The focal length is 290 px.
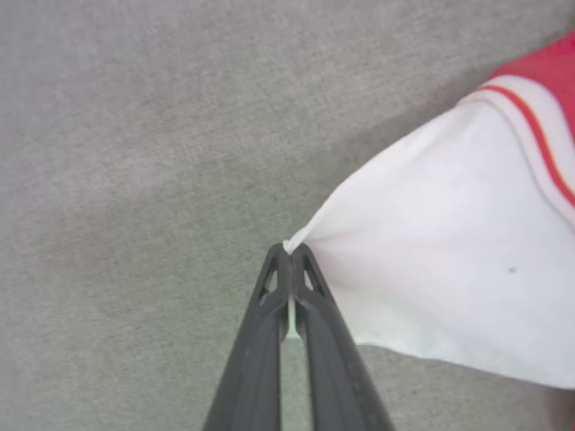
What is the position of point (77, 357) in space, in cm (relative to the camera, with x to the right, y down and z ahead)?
(-12.3, 8.3, 17.1)

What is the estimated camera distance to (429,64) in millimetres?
140

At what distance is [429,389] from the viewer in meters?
0.145

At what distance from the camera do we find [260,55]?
14.9cm

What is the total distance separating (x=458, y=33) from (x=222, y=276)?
0.561ft

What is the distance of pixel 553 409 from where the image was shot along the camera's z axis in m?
0.134

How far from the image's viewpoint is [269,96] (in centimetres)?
15.0

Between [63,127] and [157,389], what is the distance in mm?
159

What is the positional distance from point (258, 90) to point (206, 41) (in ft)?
0.129

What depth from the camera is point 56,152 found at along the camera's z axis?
16.6 cm

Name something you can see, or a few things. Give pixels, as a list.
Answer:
- white sleeve (449, 251)

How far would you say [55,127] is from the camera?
0.546 feet

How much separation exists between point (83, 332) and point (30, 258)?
54mm

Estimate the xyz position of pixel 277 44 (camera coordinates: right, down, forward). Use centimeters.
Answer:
(-0.5, -8.8, 14.8)

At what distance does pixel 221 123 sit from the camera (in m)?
0.154
